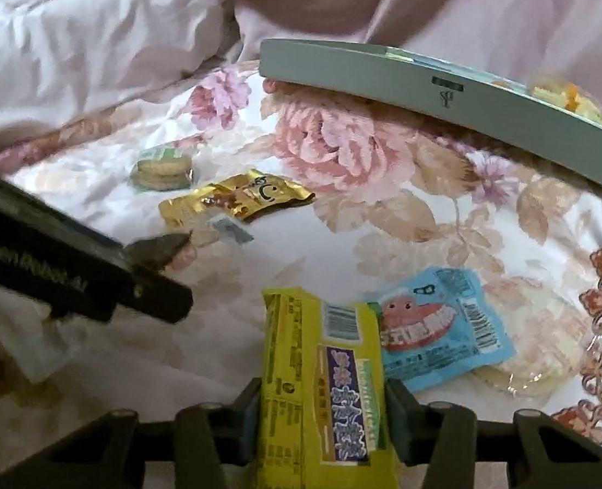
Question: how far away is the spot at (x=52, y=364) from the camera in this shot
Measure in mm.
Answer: About 159 mm.

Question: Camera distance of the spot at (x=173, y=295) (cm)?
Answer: The spot at (x=173, y=295) sits about 14.4 cm away.

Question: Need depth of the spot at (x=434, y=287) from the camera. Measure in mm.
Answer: It's about 193 mm away.

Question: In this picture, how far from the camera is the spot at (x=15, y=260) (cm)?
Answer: Around 8.2 cm.

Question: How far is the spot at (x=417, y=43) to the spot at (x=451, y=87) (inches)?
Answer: I'd say 14.9 in.

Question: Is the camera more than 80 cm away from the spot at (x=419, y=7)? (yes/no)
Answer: No

